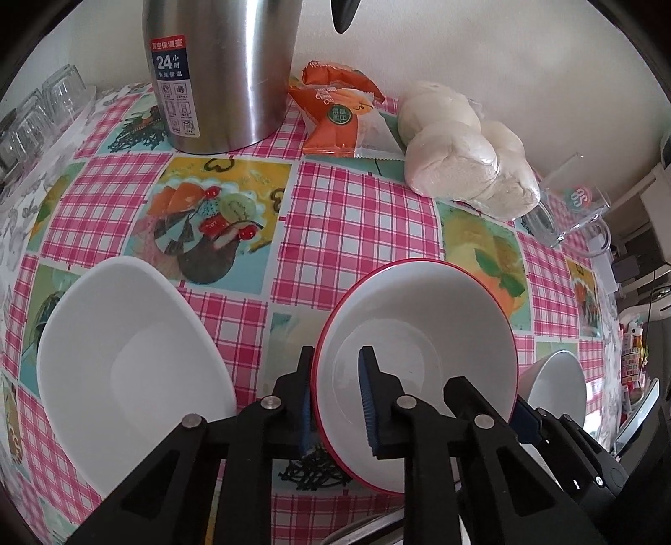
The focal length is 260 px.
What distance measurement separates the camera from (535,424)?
93 mm

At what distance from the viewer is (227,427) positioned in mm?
69

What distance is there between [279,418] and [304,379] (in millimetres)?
22

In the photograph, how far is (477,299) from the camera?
12.8cm

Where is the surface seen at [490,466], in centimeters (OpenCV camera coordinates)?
(4.1, 4.7, 4.6)

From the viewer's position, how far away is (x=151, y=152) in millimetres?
175

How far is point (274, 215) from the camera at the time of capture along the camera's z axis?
179 mm

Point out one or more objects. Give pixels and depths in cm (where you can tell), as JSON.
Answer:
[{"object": "pale grey-blue bowl", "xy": [558, 386]}, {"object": "plain white bowl", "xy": [126, 369], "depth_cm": 12.2}, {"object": "glass mug", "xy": [575, 201]}, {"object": "orange snack packet", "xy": [340, 113], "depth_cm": 17.2}, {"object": "steel thermos jug", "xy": [227, 71]}]

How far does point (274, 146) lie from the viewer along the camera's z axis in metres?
0.202

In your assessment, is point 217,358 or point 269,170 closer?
point 217,358

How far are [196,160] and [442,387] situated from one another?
26.4 centimetres

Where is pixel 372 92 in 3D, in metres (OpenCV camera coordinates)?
(0.041, -0.211, 0.217)

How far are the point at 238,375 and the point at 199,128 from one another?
0.191m

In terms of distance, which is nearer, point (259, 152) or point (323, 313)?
point (323, 313)

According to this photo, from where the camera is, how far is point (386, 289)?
133 millimetres

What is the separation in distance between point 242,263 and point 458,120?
0.681 feet

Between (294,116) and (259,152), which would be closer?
(259,152)

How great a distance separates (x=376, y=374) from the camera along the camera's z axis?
0.096 meters
